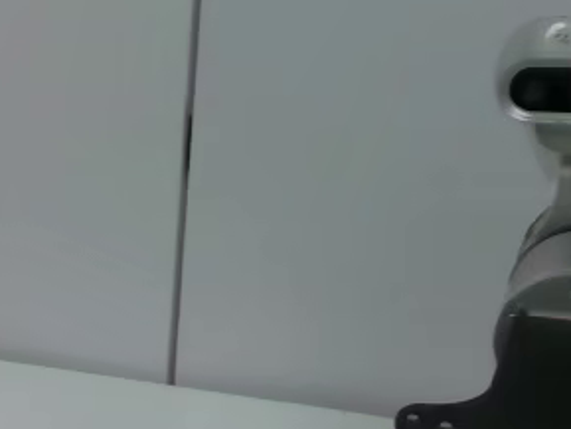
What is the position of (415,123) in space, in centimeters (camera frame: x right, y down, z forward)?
(9.0, -6.3, 85.4)

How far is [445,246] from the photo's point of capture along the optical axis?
86.9 cm

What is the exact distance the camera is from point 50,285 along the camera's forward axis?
915mm

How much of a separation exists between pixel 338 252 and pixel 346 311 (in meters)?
0.045

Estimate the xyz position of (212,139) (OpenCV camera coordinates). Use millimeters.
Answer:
(-53, -55, 875)

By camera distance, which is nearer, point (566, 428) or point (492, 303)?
point (566, 428)

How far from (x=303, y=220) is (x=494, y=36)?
183mm

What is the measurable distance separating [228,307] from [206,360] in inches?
1.79

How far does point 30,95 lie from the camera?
88.8 centimetres

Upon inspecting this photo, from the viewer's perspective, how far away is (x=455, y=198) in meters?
0.861

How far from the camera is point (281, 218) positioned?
880 mm

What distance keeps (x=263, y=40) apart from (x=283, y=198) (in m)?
0.115

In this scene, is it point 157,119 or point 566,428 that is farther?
point 157,119

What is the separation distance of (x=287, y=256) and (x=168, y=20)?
0.192 meters

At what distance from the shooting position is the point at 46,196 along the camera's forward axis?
0.902m

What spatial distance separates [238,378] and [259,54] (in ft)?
0.798

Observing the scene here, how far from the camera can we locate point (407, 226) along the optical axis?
2.851ft

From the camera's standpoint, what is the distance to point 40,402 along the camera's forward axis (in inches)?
33.18

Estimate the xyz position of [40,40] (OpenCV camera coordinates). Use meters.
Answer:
(-0.181, -0.129, 0.877)

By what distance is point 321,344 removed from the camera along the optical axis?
894 mm

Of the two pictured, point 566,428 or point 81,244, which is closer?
point 566,428
